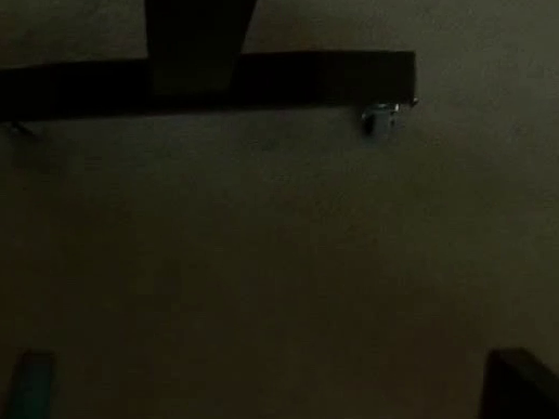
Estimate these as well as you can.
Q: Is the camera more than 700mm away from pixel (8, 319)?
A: yep
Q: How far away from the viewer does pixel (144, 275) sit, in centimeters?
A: 118.5
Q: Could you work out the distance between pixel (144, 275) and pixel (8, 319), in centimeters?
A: 22.0
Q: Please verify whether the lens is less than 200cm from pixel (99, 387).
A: yep
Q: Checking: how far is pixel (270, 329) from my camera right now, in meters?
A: 1.200
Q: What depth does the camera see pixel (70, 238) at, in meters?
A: 1.177
